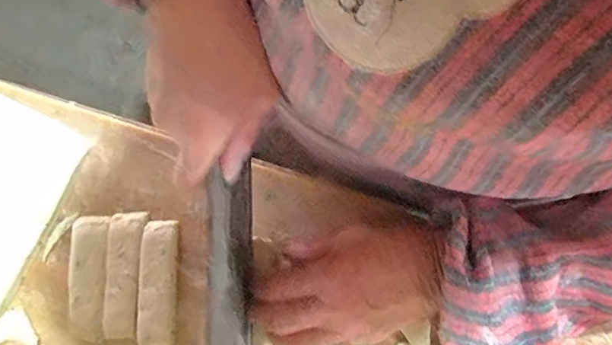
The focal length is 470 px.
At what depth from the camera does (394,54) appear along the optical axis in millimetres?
166

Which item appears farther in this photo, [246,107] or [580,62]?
[246,107]

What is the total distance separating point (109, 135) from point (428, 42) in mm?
308

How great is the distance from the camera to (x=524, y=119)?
0.482 feet

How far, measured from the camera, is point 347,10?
0.562 ft

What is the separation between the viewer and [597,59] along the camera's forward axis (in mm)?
134

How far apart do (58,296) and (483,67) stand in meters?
0.35

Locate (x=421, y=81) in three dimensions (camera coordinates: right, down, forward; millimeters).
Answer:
(42, -33, 167)

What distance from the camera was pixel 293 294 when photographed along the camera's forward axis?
0.987ft

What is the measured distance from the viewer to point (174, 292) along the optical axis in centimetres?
35.8

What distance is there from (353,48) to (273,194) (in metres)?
0.21

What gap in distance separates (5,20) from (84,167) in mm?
1280

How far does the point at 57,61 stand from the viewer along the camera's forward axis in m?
1.40

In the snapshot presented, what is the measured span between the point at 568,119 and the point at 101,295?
0.33m

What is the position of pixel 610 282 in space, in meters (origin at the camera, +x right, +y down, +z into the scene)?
(0.164, 0.059, 0.244)

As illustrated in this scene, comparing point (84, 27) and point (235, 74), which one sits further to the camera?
point (84, 27)

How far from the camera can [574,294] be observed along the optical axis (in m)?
0.26

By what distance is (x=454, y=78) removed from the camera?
0.16 metres

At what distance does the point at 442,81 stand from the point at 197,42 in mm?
135

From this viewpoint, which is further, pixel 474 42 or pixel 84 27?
pixel 84 27

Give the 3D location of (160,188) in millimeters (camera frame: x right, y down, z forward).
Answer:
(-116, 13, 380)

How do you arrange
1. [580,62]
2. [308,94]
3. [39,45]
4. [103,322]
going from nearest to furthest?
[580,62], [308,94], [103,322], [39,45]

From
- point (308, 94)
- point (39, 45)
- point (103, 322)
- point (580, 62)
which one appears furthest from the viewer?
point (39, 45)
